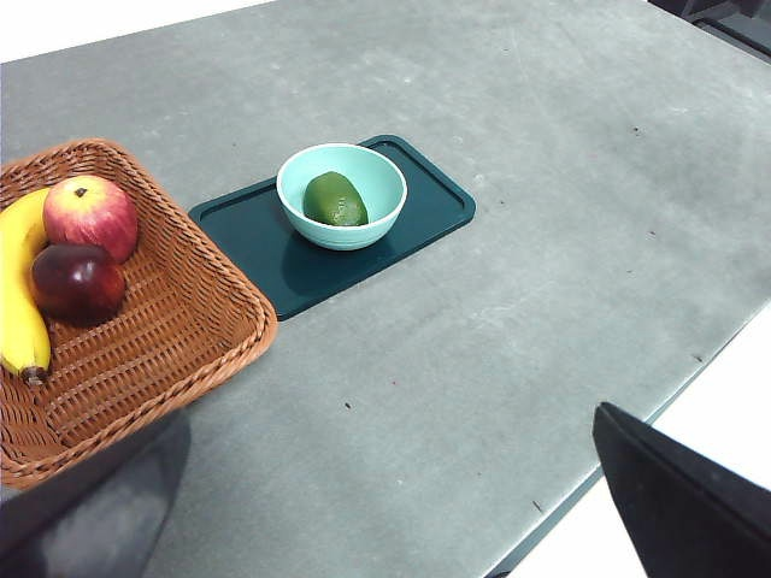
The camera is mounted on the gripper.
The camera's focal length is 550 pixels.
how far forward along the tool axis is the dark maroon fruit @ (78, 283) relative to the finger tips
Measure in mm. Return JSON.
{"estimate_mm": 274}
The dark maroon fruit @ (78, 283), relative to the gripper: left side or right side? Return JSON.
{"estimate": "left"}
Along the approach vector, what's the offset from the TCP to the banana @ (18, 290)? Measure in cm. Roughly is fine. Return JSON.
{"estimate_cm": 28}
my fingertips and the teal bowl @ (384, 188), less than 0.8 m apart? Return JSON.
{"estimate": true}
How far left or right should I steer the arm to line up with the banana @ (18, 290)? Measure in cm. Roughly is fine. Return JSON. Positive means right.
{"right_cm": -28}
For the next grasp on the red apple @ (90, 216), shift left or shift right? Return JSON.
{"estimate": "left"}
